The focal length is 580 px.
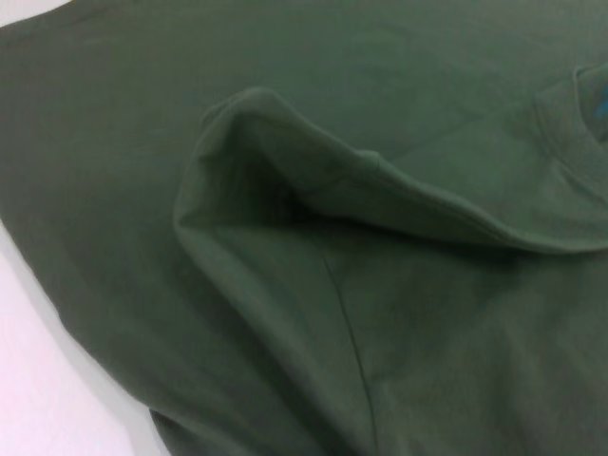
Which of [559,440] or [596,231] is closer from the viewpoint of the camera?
[559,440]

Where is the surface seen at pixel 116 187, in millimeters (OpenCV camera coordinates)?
(-89, -22, 287)

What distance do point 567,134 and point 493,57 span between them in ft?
0.254

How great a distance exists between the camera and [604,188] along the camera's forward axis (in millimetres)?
304

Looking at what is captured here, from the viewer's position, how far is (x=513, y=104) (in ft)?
1.129

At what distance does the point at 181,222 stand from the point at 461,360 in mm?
135

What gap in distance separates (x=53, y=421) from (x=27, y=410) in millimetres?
11

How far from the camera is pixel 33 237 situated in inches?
10.49

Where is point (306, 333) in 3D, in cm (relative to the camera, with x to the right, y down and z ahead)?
(0.3, 4.2, 23.6)

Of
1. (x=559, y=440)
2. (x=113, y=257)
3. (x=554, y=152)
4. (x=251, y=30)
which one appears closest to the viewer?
(x=559, y=440)

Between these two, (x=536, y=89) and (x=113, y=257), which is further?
(x=536, y=89)

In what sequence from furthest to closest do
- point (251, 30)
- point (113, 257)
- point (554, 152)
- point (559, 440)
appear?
point (251, 30) → point (554, 152) → point (113, 257) → point (559, 440)

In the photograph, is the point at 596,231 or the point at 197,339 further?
the point at 596,231

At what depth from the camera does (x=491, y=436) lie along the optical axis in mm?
216

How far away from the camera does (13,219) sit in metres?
0.273

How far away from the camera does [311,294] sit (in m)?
0.250

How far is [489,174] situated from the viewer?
30.7cm

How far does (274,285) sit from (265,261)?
0.013 metres

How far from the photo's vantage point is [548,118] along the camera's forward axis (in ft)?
1.111

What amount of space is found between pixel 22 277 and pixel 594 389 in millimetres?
242

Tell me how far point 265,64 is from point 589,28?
22.8 cm

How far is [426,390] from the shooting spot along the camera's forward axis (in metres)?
0.225

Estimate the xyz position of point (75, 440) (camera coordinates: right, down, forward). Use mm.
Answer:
(-81, 76, 212)
